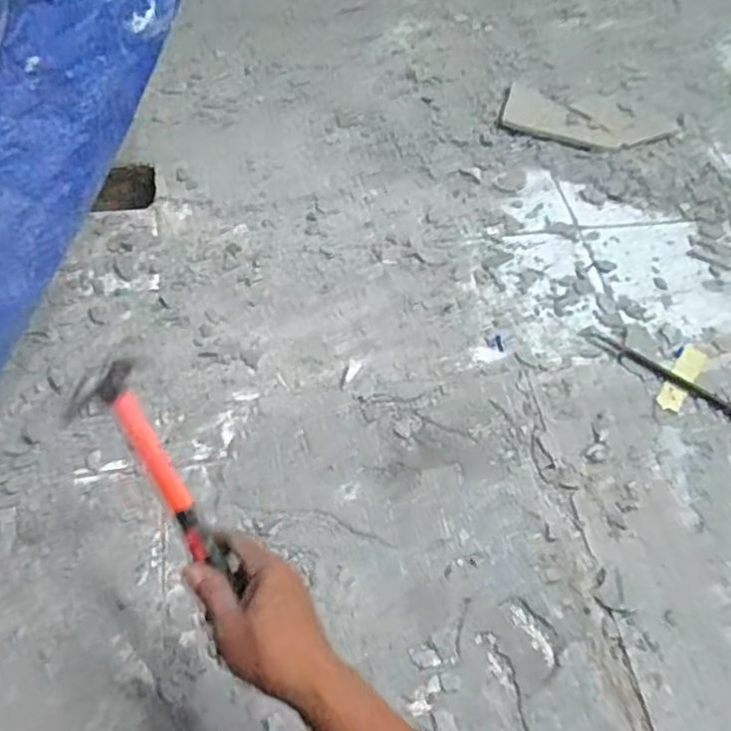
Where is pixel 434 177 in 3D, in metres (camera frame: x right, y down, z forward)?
(0.106, -0.287, 1.039)

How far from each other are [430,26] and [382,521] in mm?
996

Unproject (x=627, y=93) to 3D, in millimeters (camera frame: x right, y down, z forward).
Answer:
(446, -463, 1157)

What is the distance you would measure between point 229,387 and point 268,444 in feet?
0.293

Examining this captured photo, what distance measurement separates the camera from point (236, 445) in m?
0.765

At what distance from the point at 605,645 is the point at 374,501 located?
26.7cm

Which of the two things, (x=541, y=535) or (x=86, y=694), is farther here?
(x=541, y=535)

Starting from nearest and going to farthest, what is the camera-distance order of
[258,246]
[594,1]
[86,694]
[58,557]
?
[86,694] → [58,557] → [258,246] → [594,1]

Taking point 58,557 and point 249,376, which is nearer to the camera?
point 58,557

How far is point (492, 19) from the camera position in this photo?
1.318m

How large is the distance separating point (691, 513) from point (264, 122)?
2.696ft

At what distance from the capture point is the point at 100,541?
0.697 m

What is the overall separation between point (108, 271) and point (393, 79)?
60.6 centimetres

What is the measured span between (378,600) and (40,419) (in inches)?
16.67

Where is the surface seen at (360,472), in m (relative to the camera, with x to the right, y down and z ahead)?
(-0.006, 0.118, 0.752)

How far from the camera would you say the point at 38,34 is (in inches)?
26.75

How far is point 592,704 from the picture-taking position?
63.6 cm

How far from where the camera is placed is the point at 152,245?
36.31 inches

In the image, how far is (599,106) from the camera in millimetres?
1146

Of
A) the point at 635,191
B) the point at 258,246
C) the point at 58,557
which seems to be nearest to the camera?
the point at 58,557

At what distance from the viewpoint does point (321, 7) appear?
1.292m

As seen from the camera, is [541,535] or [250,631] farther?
[541,535]

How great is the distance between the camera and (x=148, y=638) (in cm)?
64.7
